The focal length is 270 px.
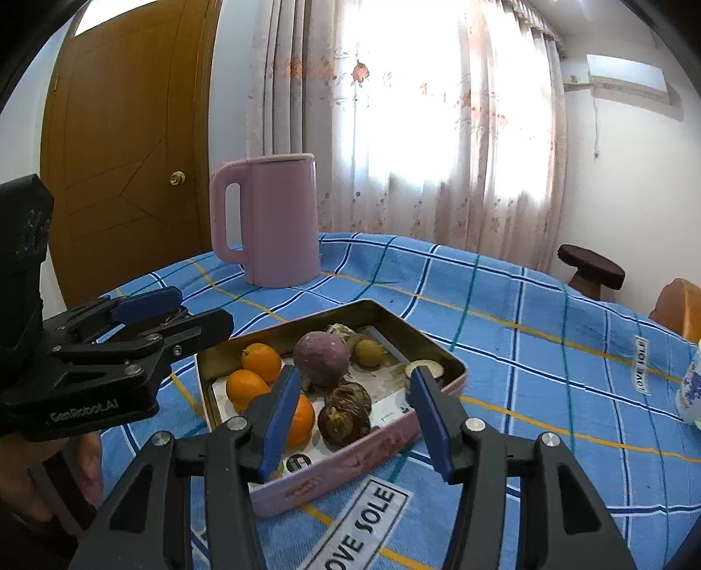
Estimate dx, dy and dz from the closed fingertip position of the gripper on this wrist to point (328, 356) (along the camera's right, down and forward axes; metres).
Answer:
(-0.022, 0.009, 0.093)

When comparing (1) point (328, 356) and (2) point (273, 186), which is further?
(2) point (273, 186)

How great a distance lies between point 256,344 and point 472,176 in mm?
1386

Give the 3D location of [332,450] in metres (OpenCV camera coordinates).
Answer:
(-0.016, 0.113, 0.183)

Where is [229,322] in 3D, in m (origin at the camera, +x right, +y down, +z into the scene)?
(-0.066, 0.011, 0.133)

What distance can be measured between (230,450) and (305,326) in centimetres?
21.1

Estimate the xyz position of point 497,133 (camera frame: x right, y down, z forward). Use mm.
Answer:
(848, -989, 1180)

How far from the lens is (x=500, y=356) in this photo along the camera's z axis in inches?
10.92

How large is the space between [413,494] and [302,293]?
1.051 ft

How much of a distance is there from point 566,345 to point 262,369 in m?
0.377

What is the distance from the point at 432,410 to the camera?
0.277 feet

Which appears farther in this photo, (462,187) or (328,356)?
(462,187)

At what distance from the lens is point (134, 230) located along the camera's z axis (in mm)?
735

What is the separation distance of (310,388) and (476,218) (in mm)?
1455

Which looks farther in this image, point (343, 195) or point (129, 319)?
point (343, 195)

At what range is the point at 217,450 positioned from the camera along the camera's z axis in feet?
0.198

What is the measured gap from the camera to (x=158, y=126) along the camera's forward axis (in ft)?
2.088

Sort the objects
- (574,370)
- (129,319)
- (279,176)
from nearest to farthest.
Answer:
(129,319)
(574,370)
(279,176)

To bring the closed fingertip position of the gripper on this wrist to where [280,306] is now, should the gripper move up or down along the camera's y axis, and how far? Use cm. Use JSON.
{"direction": "up", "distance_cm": 3.0}

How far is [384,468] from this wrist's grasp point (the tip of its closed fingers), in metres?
0.100

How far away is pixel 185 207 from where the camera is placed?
856 mm

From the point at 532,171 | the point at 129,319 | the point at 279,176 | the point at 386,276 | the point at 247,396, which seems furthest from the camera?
the point at 532,171

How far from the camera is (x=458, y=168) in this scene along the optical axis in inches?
46.44

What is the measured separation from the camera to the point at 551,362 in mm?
259

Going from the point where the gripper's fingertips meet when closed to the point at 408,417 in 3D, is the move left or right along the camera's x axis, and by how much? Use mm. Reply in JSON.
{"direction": "right", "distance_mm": 35}

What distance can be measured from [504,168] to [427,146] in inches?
25.32

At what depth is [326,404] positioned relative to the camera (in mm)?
196
